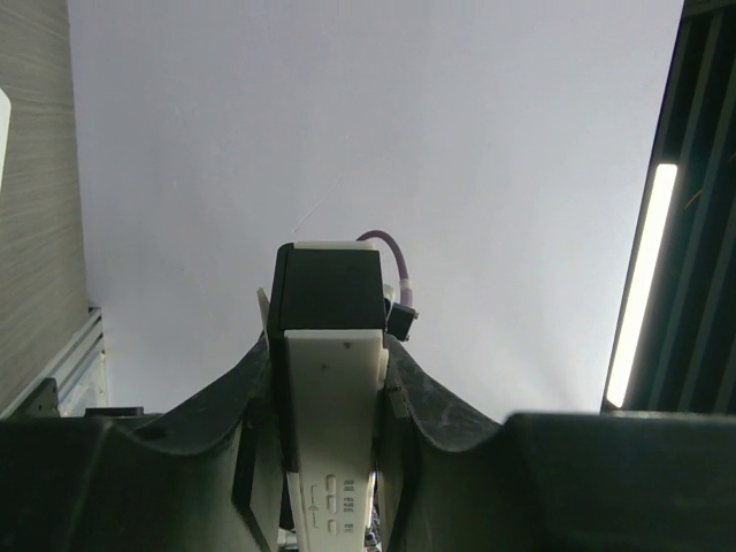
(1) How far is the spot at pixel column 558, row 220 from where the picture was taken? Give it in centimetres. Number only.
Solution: 87.2
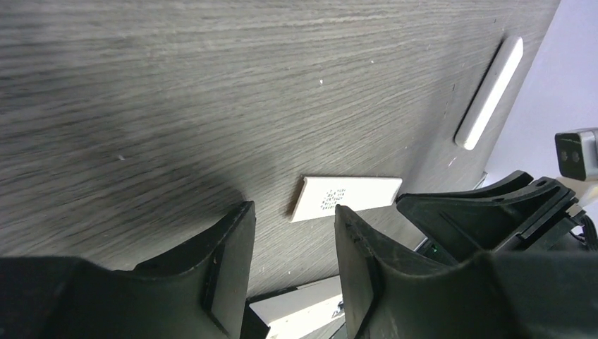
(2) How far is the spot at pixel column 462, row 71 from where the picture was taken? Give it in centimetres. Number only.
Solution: 29.8
